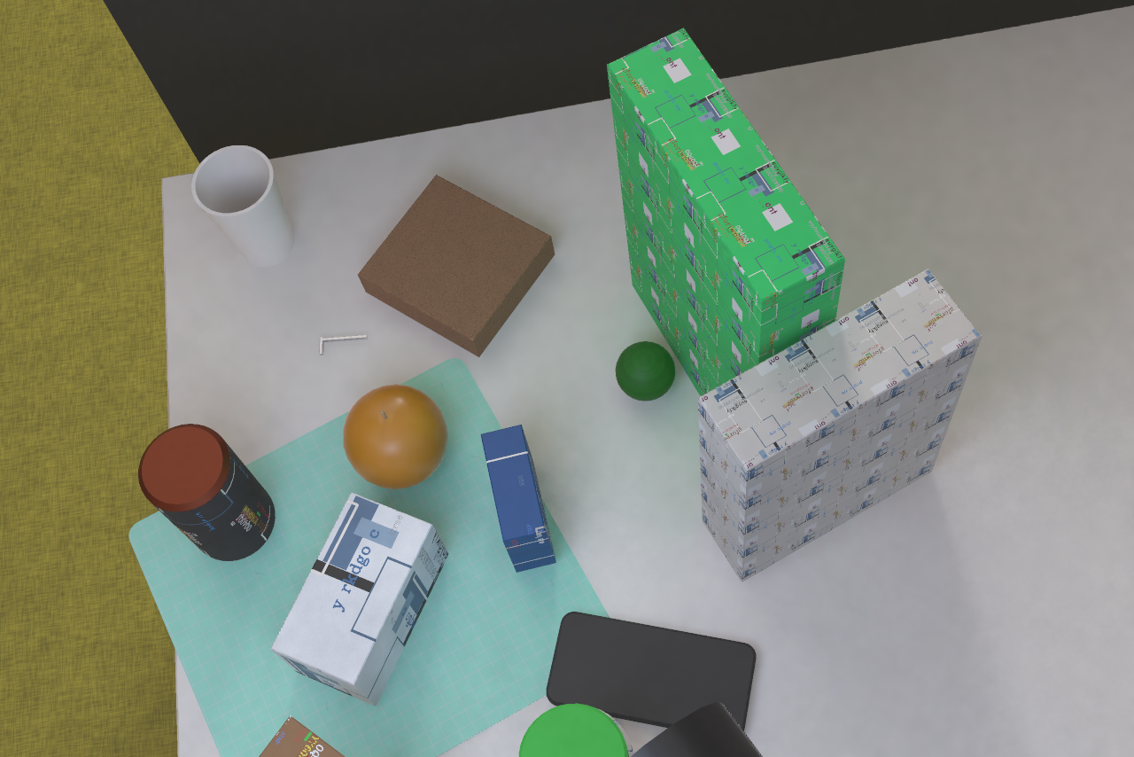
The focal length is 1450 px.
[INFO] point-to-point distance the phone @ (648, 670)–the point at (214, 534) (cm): 33
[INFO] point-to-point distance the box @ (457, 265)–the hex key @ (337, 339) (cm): 12
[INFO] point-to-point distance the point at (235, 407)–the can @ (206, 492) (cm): 17
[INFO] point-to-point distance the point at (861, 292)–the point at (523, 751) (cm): 46
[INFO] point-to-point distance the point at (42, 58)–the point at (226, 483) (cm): 137
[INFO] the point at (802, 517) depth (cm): 100
